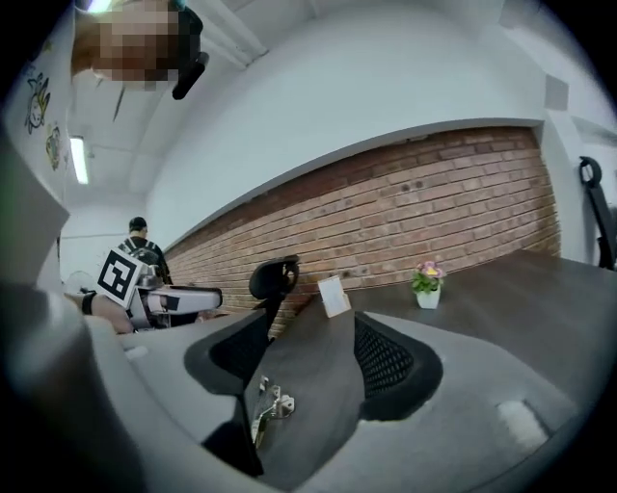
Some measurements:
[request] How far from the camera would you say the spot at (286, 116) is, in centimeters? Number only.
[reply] 64.1
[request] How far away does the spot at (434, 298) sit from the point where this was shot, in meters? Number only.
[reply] 0.338
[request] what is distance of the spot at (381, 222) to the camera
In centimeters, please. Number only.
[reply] 64.5
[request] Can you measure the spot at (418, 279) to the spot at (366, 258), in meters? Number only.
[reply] 0.319
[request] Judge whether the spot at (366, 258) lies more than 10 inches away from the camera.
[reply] Yes
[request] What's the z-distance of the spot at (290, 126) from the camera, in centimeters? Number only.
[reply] 63.9
